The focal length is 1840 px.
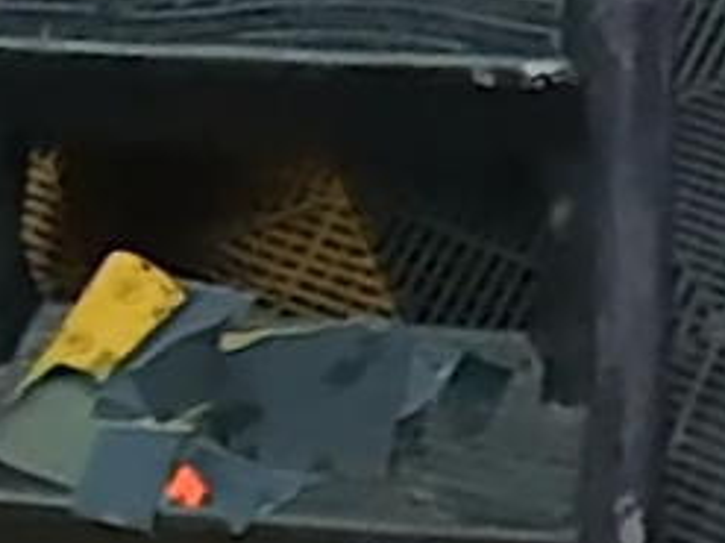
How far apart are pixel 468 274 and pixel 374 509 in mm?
350

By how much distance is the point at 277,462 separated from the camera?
3.202 ft

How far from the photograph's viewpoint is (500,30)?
88.6 centimetres

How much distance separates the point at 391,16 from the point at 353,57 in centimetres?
2.8

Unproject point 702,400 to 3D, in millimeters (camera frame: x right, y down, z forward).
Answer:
(227, 86, 1240)

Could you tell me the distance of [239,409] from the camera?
985 millimetres

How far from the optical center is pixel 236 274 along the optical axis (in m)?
1.338

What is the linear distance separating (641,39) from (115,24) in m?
0.261

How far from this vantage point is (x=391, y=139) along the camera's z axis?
3.194ft

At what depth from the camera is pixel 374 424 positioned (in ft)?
3.245

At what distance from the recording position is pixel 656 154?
967mm

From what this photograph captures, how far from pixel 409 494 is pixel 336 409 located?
0.199ft

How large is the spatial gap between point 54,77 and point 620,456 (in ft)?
1.267

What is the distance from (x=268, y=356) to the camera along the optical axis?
100.6 cm

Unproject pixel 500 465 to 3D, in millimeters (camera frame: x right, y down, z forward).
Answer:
(73, 102, 980)

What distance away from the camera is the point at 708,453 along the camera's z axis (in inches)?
47.99

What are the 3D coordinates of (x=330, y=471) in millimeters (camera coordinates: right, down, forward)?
(-17, 106, 976)
